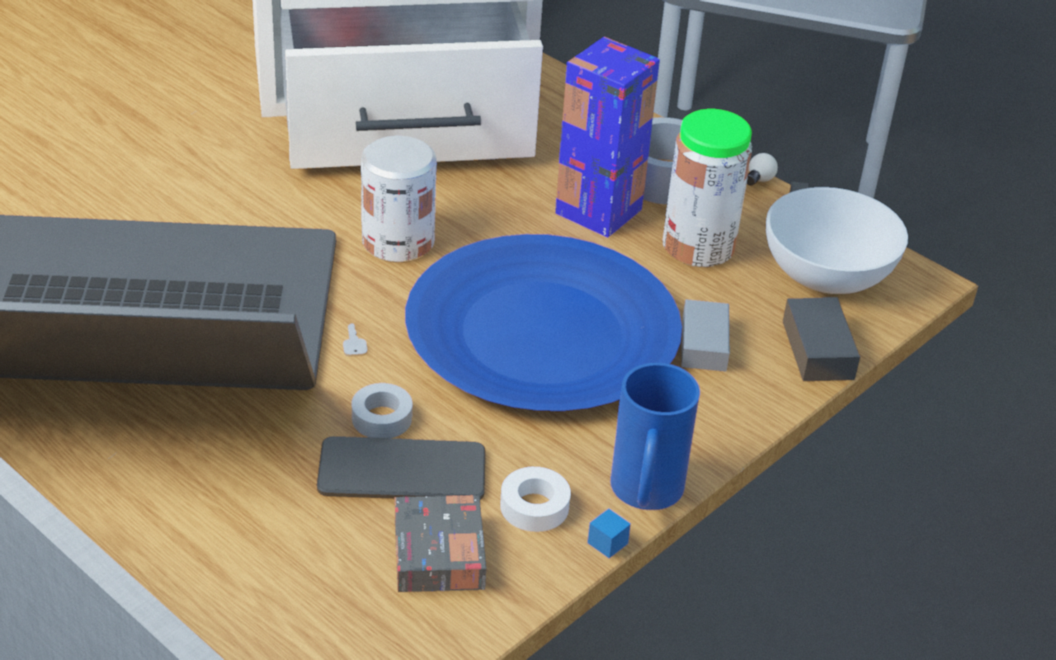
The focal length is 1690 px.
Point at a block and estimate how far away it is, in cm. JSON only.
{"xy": [705, 335], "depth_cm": 161.2}
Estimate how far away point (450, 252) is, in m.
1.696
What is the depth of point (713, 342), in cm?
160.4
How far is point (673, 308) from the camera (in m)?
1.648
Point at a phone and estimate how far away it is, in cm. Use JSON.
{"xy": [400, 468], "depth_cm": 147.6}
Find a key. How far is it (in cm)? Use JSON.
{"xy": [354, 344], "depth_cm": 160.7}
